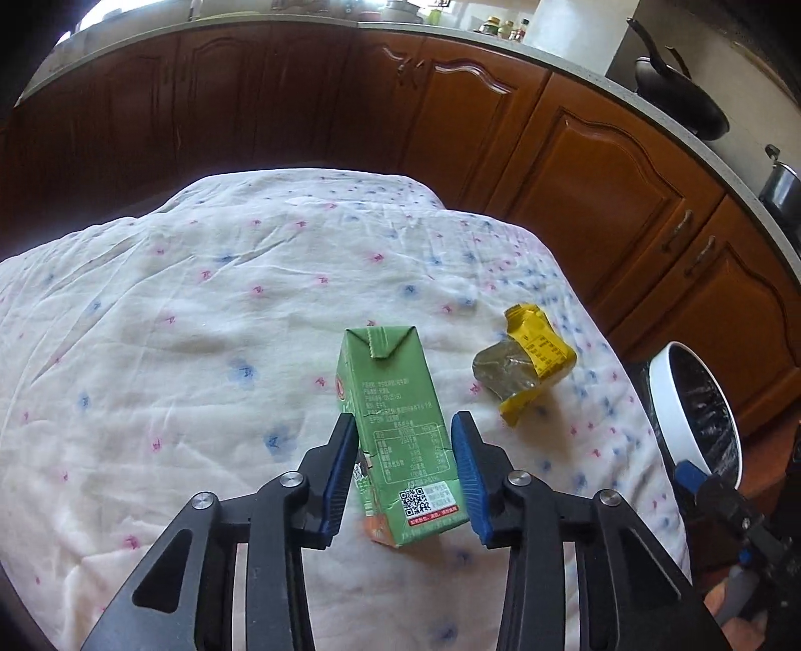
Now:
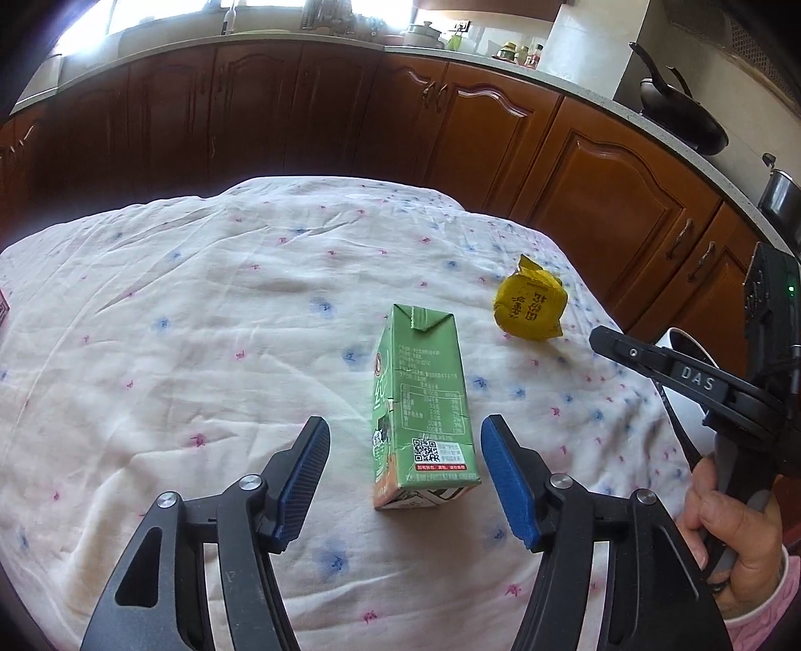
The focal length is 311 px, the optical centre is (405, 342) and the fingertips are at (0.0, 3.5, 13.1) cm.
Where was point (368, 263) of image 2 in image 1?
[302, 300]
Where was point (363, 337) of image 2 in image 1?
[289, 413]
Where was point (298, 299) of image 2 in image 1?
[215, 363]
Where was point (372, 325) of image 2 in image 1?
[301, 395]
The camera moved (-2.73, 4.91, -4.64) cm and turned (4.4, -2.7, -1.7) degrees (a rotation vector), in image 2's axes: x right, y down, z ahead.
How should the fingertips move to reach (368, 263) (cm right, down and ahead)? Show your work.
Match in image 1: (302, 300)
Lens distortion: small
Without the rotation = (302, 300) rotated by (-4.4, 2.7, 1.7) degrees = (320, 322)
Disparity in y = 322 − 263 = 59 px
Pixels from centre = 322 − 342 = -20 px
Depth = (focal length × move down − pixels from centre × move ahead) ÷ disparity = (311 × 4.91 − (-20) × (-4.64)) ÷ 59 = (1527.01 − 92.8) ÷ 59 = 1434.21 ÷ 59 = 24.3 cm
Right of the camera ≈ -3.0 cm
Down from the camera ≈ -6.4 cm
From the fingertips = (right, down, depth) − fingertips = (-3.0, -6.4, 24.3) − (0.0, 3.5, 13.1) = (-3.0, -9.9, 11.2) cm
Would the fingertips close on that exact spot? no
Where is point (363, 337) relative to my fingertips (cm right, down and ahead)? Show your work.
Match in image 1: (289, 413)
Lens distortion: small
Without the rotation = (289, 413) rotated by (-4.4, 2.7, 1.7) degrees = (301, 434)
Disparity in y = 434 − 337 = 97 px
Pixels from centre = 434 − 342 = 92 px
Depth = (focal length × move down − pixels from centre × move ahead) ÷ disparity = (311 × 4.91 − 92 × (-4.64)) ÷ 97 = (1527.01 − (-426.88)) ÷ 97 = 1953.89 ÷ 97 = 20.1 cm
Right of the camera = (x − centre x) × depth ÷ focal length = (363 − 405) × 20.1 ÷ 311 = -2.7 cm
Down from the camera = (y − centre y) × depth ÷ focal length = (337 − 342) × 20.1 ÷ 311 = -0.3 cm
From the fingertips = (right, down, depth) − fingertips = (-2.7, -0.3, 20.1) − (0.0, 3.5, 13.1) = (-2.7, -3.8, 7.0) cm
Would the fingertips close on that exact spot? no
